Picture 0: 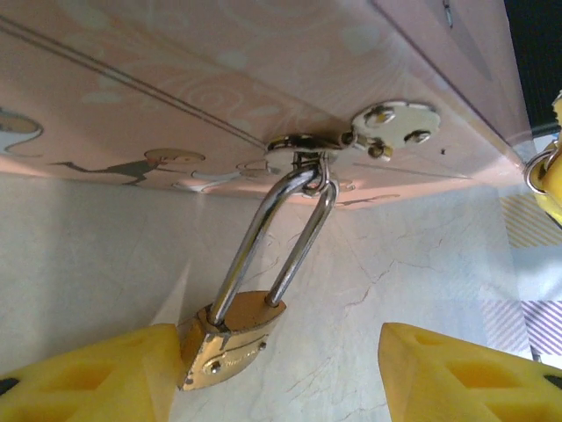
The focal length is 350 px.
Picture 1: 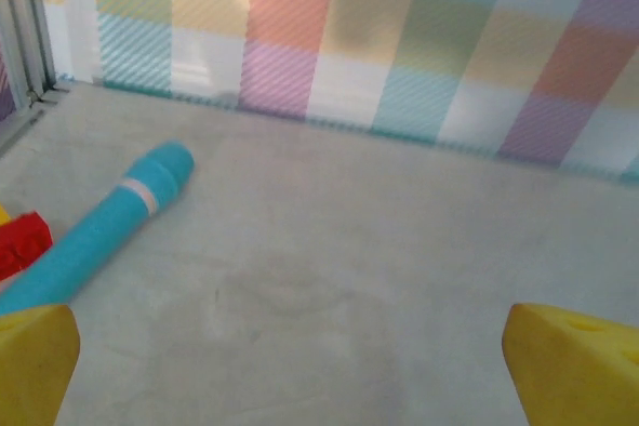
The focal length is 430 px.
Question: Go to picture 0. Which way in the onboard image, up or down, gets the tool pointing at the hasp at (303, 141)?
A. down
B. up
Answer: B. up

